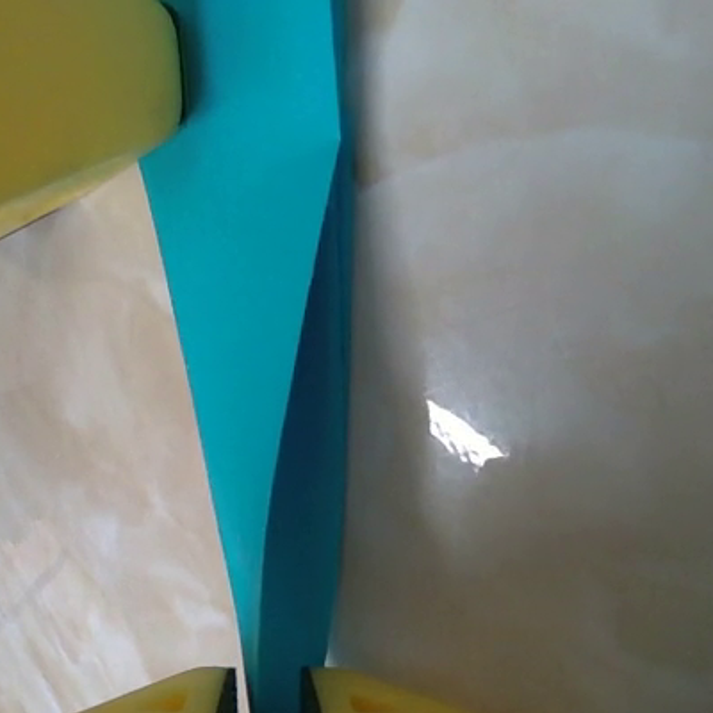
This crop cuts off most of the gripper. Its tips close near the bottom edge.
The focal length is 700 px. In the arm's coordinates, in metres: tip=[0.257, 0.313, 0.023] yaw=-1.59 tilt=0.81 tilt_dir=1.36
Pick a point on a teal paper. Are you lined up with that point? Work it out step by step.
Teal paper: pixel (252, 186)
Spot straight below the gripper: (270, 700)
Offset right in the picture ≈ -0.009 m
Offset up in the picture ≈ 0.065 m
Picture right, in the arm's axes = (cos(yaw), sin(yaw)) = (cos(-1.59), sin(-1.59)) = (-0.019, -1.000)
Picture up, in the arm's axes = (-sin(yaw), cos(yaw)) = (1.000, -0.019)
Move = offset right * picture right + offset up * picture up = -0.009 * (-0.019, -1.000) + 0.065 * (1.000, -0.019) = (0.065, 0.008) m
Goal = tip + move = (0.257, 0.313) + (0.065, 0.008) = (0.322, 0.321) m
Distance to move = sqrt(0.065^2 + 0.008^2) = 0.065 m
Lined up (within 0.02 m)? 0.065 >= 0.02, so no
